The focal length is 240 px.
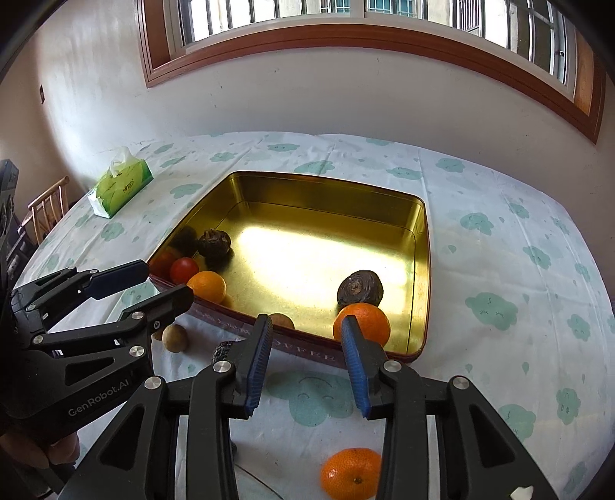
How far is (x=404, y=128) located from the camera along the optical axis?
500 millimetres

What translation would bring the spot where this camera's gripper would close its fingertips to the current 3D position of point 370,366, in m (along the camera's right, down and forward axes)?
(0.022, 0.002, -0.051)

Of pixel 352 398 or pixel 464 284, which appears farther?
pixel 464 284

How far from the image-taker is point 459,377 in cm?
6.5

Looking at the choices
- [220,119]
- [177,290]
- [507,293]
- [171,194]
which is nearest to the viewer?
[177,290]

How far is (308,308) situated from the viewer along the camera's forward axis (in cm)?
20.6

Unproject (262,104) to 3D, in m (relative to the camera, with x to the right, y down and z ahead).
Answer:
(-0.127, -0.456, 0.573)

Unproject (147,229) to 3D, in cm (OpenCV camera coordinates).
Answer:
(-24.0, -4.8, 29.7)

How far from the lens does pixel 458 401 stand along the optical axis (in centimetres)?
5.4

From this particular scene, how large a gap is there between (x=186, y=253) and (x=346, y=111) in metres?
0.532

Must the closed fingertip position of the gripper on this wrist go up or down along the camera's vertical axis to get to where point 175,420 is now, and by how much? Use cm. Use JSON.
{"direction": "down", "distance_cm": 2.0}

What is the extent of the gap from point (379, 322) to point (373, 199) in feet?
0.493

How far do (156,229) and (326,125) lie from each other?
50.5 centimetres

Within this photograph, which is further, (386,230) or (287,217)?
(287,217)

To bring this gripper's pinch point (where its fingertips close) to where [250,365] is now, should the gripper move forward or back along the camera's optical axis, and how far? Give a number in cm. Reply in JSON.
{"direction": "back", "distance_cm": 5.0}

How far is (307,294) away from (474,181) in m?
0.389

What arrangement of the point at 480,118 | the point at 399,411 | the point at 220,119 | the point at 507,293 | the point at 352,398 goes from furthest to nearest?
the point at 220,119
the point at 480,118
the point at 507,293
the point at 352,398
the point at 399,411

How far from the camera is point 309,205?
28.9 centimetres

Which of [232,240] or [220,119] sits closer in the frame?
[232,240]

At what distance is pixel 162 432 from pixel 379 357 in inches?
3.25

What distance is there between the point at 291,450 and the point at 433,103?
67.9 centimetres

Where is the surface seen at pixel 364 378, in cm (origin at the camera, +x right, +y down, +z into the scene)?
(2.0, 4.1, 7.4)

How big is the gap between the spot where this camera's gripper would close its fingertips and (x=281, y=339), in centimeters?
3.6

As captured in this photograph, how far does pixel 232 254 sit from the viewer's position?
0.253 metres

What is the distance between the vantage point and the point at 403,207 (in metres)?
0.241

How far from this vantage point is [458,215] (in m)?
0.282

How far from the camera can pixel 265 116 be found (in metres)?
0.599
